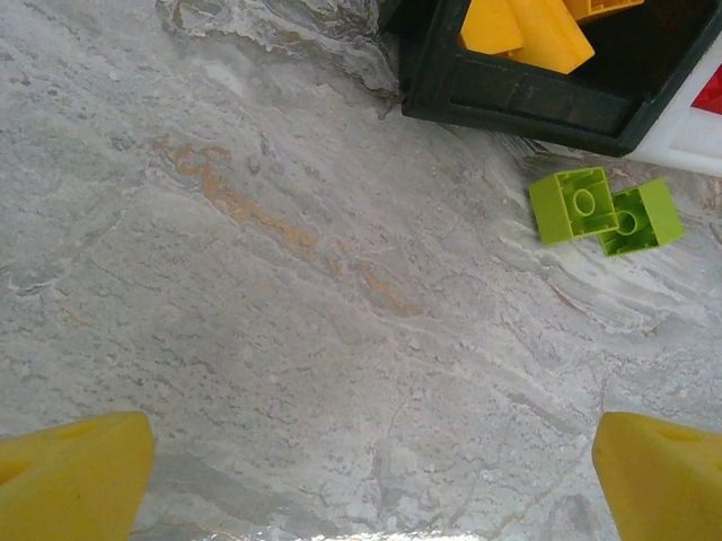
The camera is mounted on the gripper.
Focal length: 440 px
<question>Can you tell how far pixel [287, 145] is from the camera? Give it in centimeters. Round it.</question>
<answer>18</answer>
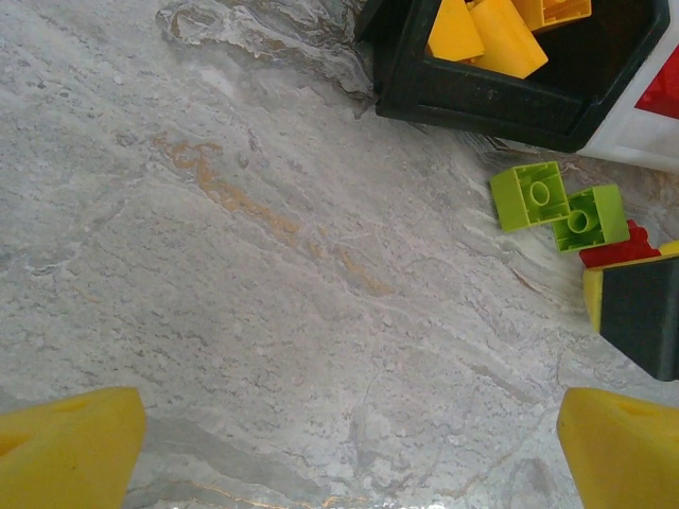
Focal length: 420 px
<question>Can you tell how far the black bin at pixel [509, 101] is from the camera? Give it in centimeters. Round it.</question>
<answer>20</answer>
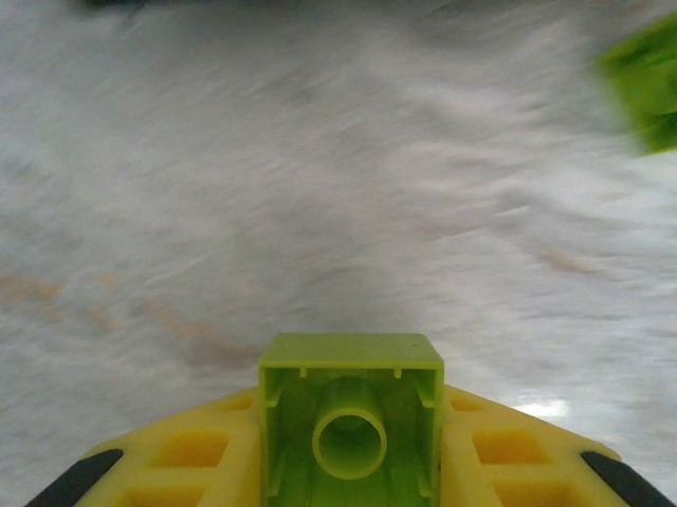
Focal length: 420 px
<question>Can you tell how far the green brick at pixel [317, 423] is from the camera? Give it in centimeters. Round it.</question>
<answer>8</answer>
